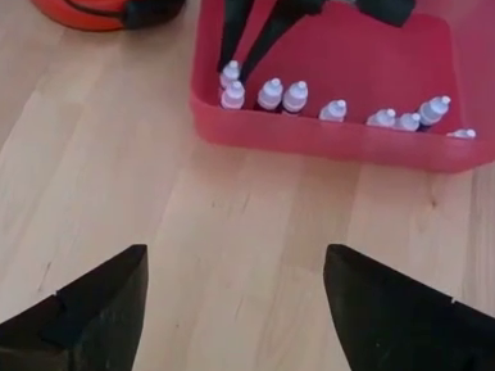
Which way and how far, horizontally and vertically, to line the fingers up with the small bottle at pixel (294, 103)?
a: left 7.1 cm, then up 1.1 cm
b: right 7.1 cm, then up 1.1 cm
b
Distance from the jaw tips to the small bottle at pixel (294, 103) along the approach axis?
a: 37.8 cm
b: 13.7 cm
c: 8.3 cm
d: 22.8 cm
d
